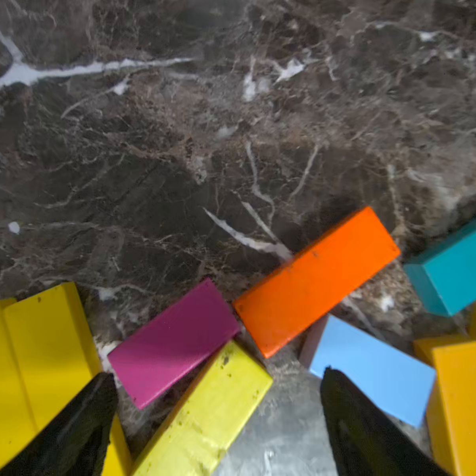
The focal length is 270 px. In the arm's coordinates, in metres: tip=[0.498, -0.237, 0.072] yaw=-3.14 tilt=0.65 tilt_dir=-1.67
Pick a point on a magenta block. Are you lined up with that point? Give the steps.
Magenta block: at (196, 326)
Spot straight below the gripper: (209, 355)
Gap right in the image ≈ -0.006 m
Gap up in the image ≈ 0.013 m
Image right, in the arm's axes = (cos(yaw), sin(yaw)) = (cos(-3.14), sin(-3.14)) = (-1.000, -0.002)
Image up, in the arm's axes = (-sin(yaw), cos(yaw)) = (0.002, -1.000)
Move = gap right × image right + gap up × image up = -0.006 × (-1.000, -0.002) + 0.013 × (0.002, -1.000) = (0.006, -0.013) m
Target = tip + move = (0.498, -0.237) + (0.006, -0.013) = (0.504, -0.250) m
Length of the move = √(0.006² + (-0.013)²) = 0.014 m
Lined up (within 0.02 m)? 0.014 < 0.02, so yes
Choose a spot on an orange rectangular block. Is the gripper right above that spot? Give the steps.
Orange rectangular block: at (283, 304)
Spot straight below the gripper: (209, 355)
Gap right in the image ≈ 0.037 m
Gap up in the image ≈ 0.023 m
Image right, in the arm's axes = (cos(yaw), sin(yaw)) = (cos(-3.14), sin(-3.14)) = (-1.000, -0.002)
Image up, in the arm's axes = (-sin(yaw), cos(yaw)) = (0.002, -1.000)
Move = gap right × image right + gap up × image up = 0.037 × (-1.000, -0.002) + 0.023 × (0.002, -1.000) = (-0.037, -0.023) m
Target = tip + move = (0.498, -0.237) + (-0.037, -0.023) = (0.461, -0.260) m
Length of the move = √((-0.037)² + (-0.023)²) = 0.044 m
Lined up (within 0.02 m)? 0.044 ≥ 0.02, so no
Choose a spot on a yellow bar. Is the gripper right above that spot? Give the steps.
Yellow bar: at (188, 447)
Spot straight below the gripper: (209, 355)
Gap right in the image ≈ -0.009 m
Gap up in the image ≈ -0.038 m
Image right, in the arm's axes = (cos(yaw), sin(yaw)) = (cos(-3.14), sin(-3.14)) = (-1.000, -0.002)
Image up, in the arm's axes = (-sin(yaw), cos(yaw)) = (0.002, -1.000)
Move = gap right × image right + gap up × image up = -0.009 × (-1.000, -0.002) + (-0.038) × (0.002, -1.000) = (0.009, 0.038) m
Target = tip + move = (0.498, -0.237) + (0.009, 0.038) = (0.507, -0.199) m
Length of the move = √(0.009² + 0.038²) = 0.039 m
Lined up (within 0.02 m)? 0.039 ≥ 0.02, so no
